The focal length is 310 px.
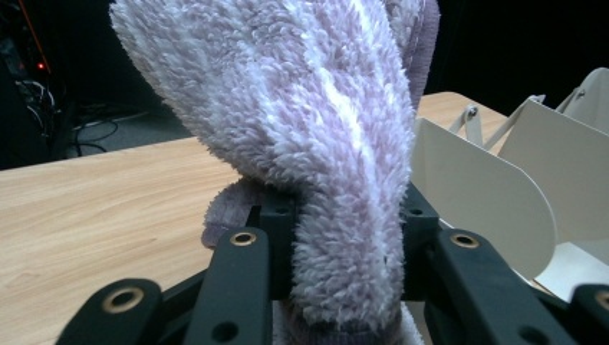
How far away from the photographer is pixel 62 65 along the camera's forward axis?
143.3cm

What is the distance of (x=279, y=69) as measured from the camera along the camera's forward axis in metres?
0.08

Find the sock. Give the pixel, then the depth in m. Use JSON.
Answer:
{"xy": [316, 144], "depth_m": 0.077}

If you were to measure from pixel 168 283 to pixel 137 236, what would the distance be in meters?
0.07

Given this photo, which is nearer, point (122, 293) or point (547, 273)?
point (122, 293)

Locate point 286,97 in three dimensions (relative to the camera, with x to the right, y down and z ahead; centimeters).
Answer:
(-0.5, -1.9, 8.0)

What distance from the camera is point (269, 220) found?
78 millimetres

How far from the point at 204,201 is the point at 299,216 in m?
0.28

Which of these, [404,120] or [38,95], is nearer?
[404,120]

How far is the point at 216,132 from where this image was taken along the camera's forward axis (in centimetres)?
8.4

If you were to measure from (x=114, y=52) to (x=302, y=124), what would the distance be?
1.61 m

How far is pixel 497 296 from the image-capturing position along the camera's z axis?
0.05 meters

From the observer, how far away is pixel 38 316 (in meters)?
0.23

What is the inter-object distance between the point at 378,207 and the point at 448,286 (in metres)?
0.02

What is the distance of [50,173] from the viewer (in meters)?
0.36

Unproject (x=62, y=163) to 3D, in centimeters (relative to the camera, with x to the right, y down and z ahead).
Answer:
(-29.7, -1.2, 37.9)

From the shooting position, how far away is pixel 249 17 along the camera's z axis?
81 mm

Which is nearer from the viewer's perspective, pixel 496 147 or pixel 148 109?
pixel 496 147
